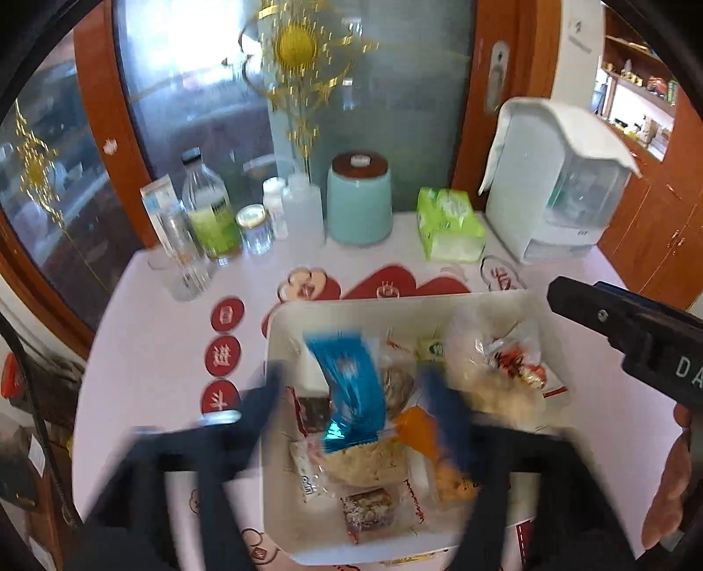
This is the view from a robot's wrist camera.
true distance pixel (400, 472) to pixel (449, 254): 0.333 m.
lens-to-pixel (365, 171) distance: 0.365 m.
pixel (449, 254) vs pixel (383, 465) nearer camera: Pixel (383, 465).
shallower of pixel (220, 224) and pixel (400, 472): Pixel (400, 472).
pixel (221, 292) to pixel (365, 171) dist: 0.289 m.
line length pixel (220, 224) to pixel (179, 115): 0.220 m.
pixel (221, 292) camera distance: 0.395 m.
